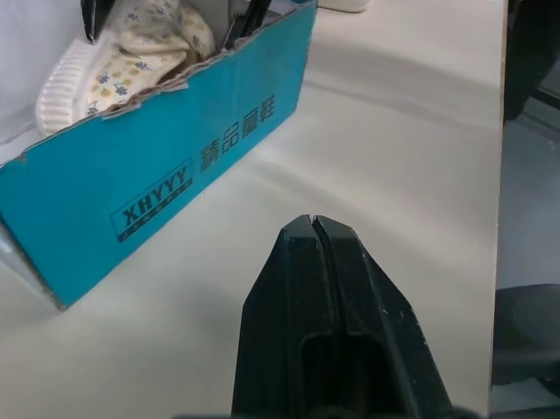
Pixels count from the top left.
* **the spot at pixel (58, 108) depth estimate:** 0.186 m
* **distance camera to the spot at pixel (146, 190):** 0.183 m
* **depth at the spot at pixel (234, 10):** 0.270 m
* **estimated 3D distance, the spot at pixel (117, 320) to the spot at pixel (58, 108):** 0.107 m
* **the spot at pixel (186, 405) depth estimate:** 0.157 m
